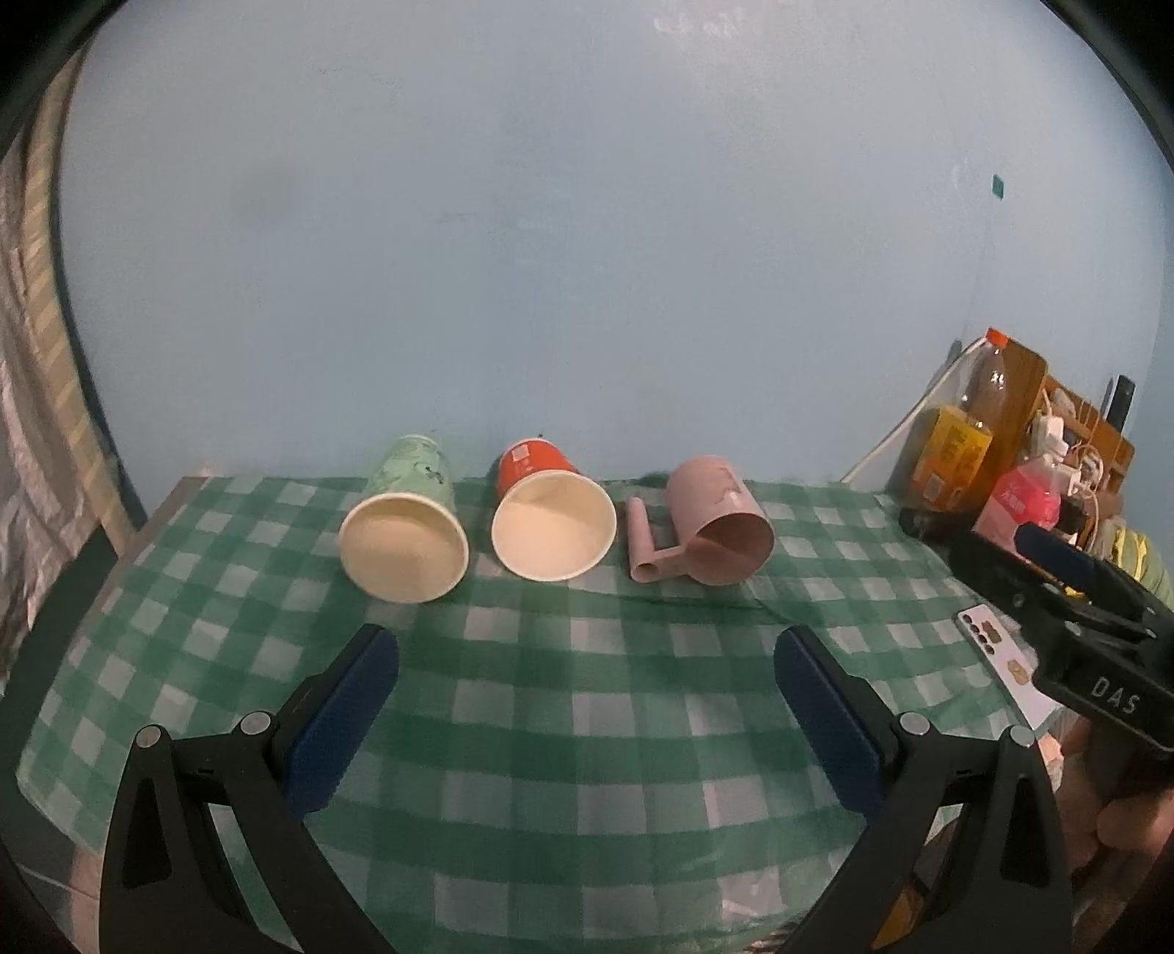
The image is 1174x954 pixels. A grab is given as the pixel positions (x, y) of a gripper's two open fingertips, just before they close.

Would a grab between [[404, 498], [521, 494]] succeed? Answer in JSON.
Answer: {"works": false, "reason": "finger_hits_object"}

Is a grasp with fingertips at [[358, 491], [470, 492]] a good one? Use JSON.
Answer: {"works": true}

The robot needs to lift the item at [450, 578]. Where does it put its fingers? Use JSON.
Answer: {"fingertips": [[354, 495], [470, 489]]}

